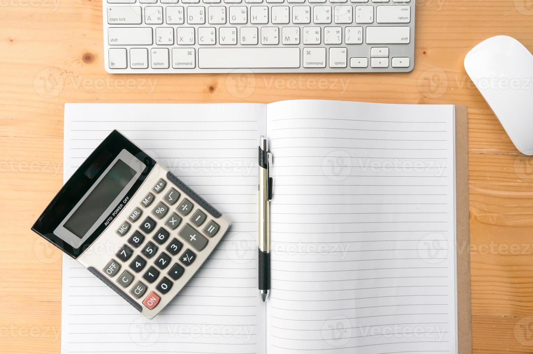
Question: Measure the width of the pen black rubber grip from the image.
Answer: 0.010 m

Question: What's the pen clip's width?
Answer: 0.003 m

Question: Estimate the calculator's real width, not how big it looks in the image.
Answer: 0.110 m

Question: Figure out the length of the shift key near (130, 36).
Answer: 0.041 m

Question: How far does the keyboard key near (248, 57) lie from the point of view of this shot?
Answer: 0.362 m

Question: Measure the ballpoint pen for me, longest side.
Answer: 0.143 m

